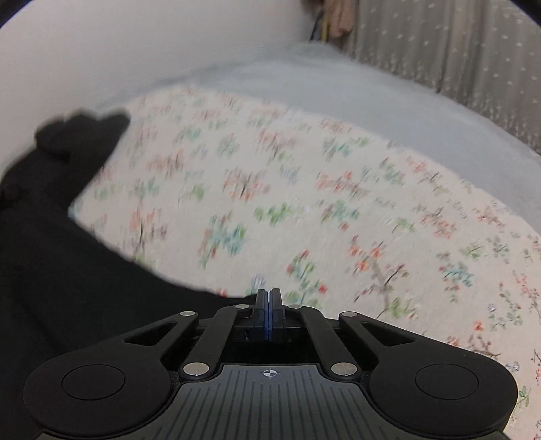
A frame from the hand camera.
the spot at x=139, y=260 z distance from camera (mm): 169
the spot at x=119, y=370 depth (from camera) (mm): 50
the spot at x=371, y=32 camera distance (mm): 1335
